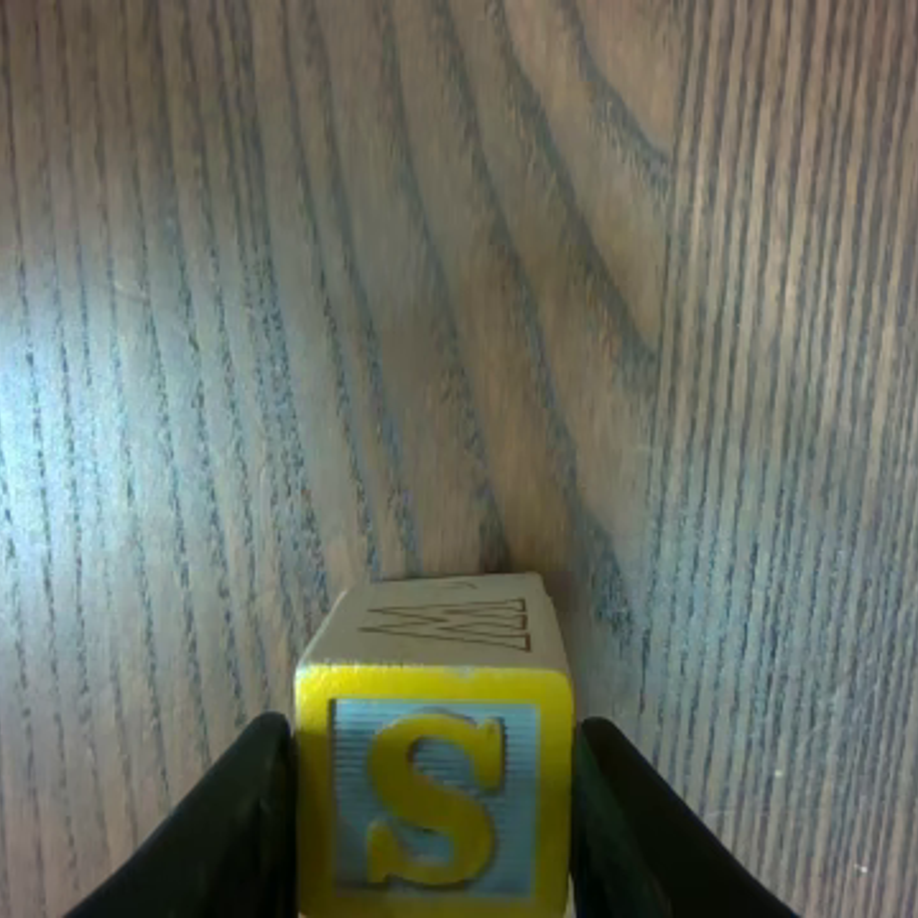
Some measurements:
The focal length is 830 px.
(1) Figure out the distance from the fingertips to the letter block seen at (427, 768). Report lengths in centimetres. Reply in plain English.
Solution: Estimated at 1.2 centimeters.
